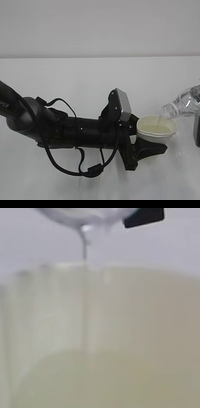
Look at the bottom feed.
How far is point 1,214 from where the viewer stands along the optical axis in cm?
44.7

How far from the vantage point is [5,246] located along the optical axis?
385 mm

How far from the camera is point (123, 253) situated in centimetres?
39.1

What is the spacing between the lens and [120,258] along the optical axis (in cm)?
38.4

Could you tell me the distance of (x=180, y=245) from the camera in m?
0.415

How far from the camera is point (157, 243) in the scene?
41.8 centimetres
